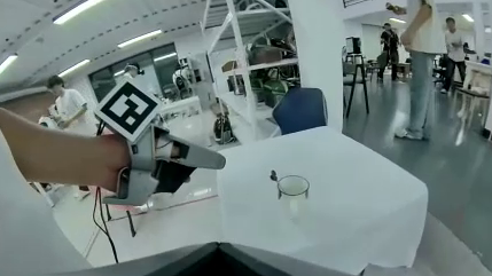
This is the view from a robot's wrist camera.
[request] I'm curious how long the cup is. Reply in plain English.
[reply] It's 0.11 metres long.
[request] Depth to the white rack at (246,128), please. Reply in plain English.
[reply] Roughly 2.44 metres from the viewpoint.
[request] I want to know how far the white rack at (246,128) is from the cup at (291,186). Reply in plain English.
[reply] Roughly 2.07 metres.
